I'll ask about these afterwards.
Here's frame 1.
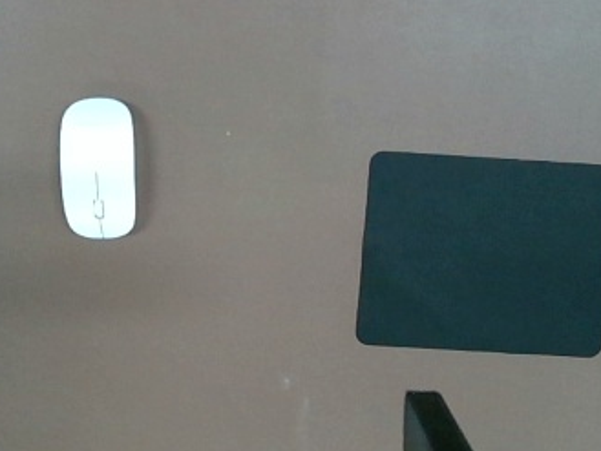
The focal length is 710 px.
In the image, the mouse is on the left.
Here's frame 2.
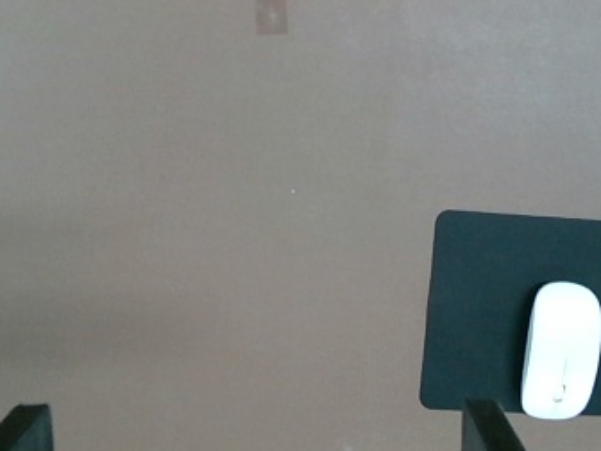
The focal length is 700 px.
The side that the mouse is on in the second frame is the right.
